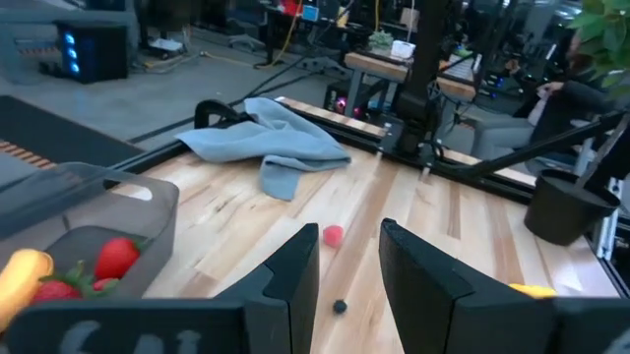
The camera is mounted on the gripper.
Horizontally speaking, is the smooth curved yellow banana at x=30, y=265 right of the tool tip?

nope

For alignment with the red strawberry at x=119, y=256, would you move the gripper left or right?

left

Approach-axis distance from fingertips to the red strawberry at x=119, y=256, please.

6.6 in

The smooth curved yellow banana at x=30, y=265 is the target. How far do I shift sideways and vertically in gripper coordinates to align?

10.7 in left, 4.5 in down

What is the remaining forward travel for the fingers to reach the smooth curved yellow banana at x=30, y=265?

5.7 in

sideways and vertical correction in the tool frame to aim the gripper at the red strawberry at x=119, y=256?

8.1 in left, 4.7 in down

